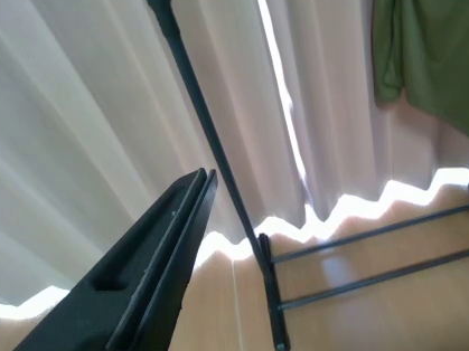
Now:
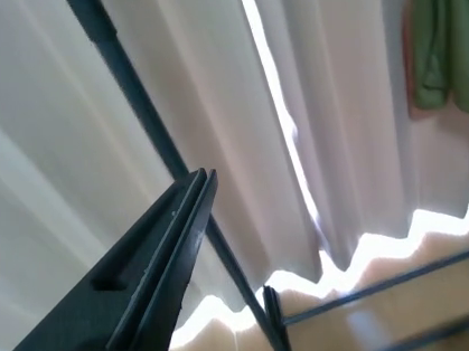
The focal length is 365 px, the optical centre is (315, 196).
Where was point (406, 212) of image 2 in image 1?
[379, 181]
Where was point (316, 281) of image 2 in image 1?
[300, 227]
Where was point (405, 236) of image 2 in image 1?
[377, 200]
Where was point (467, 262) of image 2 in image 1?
[423, 224]
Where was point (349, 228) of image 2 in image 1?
[331, 188]
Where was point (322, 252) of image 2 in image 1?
[307, 205]
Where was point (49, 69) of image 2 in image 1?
[118, 47]
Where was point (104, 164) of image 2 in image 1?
[147, 120]
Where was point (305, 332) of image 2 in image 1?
[288, 268]
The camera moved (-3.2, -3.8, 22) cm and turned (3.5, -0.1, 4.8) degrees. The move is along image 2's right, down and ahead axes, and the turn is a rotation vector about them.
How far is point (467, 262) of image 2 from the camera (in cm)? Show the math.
In image 1: (423, 224)
Lens distortion: small
Corrected for the turn = (423, 224) rotated by (-3.5, 0.1, -4.8) degrees = (427, 237)
Shift in x = 427 - 467 = -40 px
Pixels from centre = 427 - 315 = 112 px
Depth = (focal length · move right - pixels from centre · move ahead) / shift = (365 · (-3.2) - 112 · 22) / (-40) = (-1168 - 2464) / (-40) = -3632 / (-40) = 90.8 cm
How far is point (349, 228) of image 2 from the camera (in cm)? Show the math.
In image 1: (331, 188)
Lens distortion: small
Corrected for the turn = (331, 188) rotated by (-3.5, 0.1, -4.8) degrees = (332, 209)
Shift in y = 209 - 228 = -19 px
Pixels from centre = 209 - 196 = 13 px
Depth = (focal length · move down - pixels from centre · move ahead) / shift = (365 · (-3.8) - 13 · 22) / (-19) = (-1387 - 286) / (-19) = -1673 / (-19) = 88.1 cm
